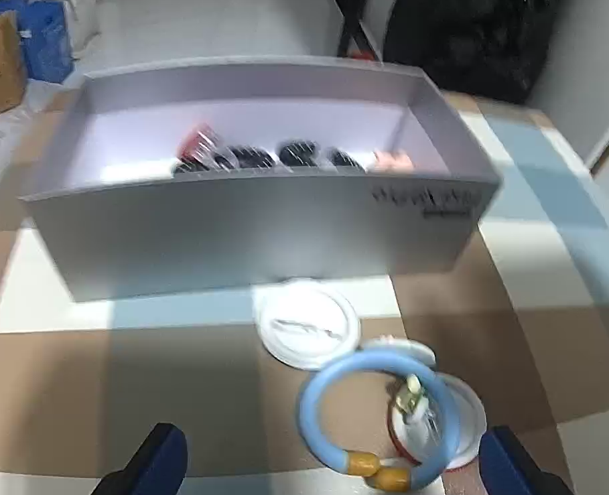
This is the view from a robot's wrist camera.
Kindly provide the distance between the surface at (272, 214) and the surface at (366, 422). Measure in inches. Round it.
3
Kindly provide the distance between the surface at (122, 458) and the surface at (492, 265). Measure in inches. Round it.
8
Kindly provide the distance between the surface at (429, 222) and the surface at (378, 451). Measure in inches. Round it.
4
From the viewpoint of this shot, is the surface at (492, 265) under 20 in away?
Yes
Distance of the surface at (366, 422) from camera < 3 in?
No
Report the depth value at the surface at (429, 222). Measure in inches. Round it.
6
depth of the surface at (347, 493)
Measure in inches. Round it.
5
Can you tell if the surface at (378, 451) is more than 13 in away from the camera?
No
